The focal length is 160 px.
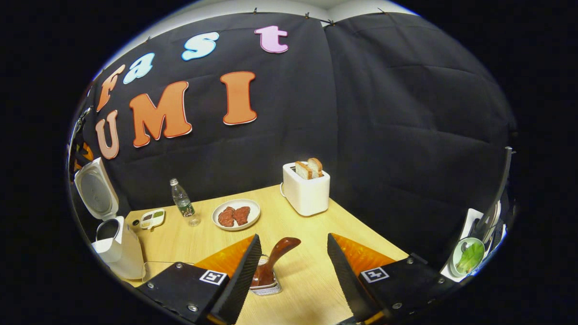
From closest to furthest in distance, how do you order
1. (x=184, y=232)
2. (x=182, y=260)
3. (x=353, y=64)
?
(x=182, y=260)
(x=184, y=232)
(x=353, y=64)

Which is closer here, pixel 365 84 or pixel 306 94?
pixel 365 84

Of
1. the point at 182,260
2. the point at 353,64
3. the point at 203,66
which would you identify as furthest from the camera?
the point at 353,64

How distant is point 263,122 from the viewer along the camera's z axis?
0.70m

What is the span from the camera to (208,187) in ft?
2.29

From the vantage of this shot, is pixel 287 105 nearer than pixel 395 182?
No

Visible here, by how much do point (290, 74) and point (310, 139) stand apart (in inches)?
16.20

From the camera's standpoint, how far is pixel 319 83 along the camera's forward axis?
72.6 centimetres

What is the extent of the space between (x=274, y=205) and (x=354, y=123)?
1.941 ft

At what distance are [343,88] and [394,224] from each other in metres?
0.84

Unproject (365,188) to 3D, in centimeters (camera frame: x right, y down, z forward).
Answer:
(39.8, 15.1, 72.2)

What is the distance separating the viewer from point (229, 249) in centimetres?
10.3

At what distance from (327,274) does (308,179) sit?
0.33 meters

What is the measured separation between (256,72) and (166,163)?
658 millimetres

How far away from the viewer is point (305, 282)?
0.25m

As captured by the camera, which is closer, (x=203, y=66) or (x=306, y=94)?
(x=203, y=66)

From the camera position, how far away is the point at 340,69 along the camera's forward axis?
0.69m

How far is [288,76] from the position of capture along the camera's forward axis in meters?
0.67

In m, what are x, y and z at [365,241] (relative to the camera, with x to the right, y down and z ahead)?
(0.223, 0.261, 0.358)

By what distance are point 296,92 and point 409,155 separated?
618 mm

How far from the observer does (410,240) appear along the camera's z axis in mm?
478

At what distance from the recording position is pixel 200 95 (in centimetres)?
55.2

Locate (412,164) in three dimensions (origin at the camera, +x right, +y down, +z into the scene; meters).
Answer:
(0.506, 0.001, 0.485)
